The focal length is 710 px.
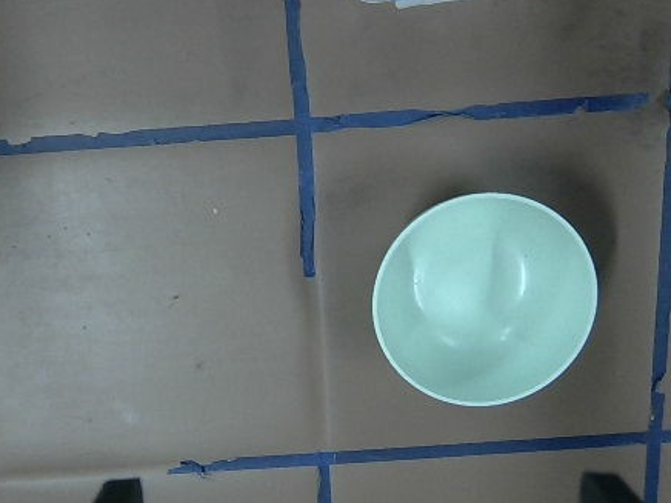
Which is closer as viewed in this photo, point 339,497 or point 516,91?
point 516,91

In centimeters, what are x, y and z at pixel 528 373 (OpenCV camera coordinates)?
(12.2, 7.7, 45.6)

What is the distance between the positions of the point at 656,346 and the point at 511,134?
18.3cm

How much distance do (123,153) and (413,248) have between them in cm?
19.6

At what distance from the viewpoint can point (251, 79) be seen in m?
0.441

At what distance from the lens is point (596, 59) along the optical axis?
44.6 cm

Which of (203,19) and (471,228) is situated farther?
(471,228)

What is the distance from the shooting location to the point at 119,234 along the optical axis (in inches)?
18.26

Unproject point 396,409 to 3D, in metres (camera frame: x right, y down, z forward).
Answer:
(0.043, 0.112, 0.507)

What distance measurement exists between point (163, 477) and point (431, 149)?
300 mm

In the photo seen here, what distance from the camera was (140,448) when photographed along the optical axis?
1.663 feet

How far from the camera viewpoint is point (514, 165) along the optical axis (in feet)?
1.522

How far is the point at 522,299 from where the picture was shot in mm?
475

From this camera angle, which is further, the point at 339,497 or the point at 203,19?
the point at 339,497

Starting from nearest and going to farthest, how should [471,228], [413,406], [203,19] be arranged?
[203,19] < [471,228] < [413,406]

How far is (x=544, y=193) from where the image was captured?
0.470 metres

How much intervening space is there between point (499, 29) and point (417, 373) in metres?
0.219

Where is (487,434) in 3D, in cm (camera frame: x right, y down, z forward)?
(10.8, 13.0, 51.5)

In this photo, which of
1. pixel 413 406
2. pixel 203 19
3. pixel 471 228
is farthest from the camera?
pixel 413 406

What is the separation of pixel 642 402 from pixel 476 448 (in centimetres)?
12.1

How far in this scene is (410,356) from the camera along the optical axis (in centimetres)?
45.7

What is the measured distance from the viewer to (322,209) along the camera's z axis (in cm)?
46.6

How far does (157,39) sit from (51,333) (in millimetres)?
211
